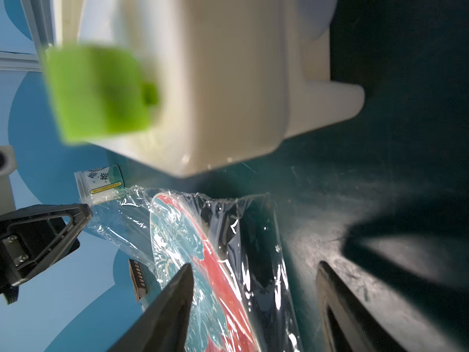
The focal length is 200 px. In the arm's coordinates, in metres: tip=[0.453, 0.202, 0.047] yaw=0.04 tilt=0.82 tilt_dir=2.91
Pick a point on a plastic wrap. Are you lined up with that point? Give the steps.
Plastic wrap: pixel (243, 320)
Where the gripper would land, going straight down: (294, 247)
Offset right in the image: about -0.018 m
Offset up in the image: about -0.046 m
Image right, in the arm's axes = (cos(yaw), sin(yaw)) = (cos(0.04), sin(0.04)) = (0.999, 0.040)
Image up, in the arm's axes = (-sin(yaw), cos(yaw)) = (-0.040, 0.999)
Move = offset right * image right + offset up * image up = -0.018 * (0.999, 0.040) + (-0.046) * (-0.040, 0.999) = (-0.016, -0.047) m
Target = tip + move = (0.453, 0.202) + (-0.016, -0.047) = (0.437, 0.155) m
Distance to move = sqrt((-0.016)^2 + (-0.047)^2) = 0.050 m
Lined up (within 0.02 m)? 0.050 >= 0.02, so no
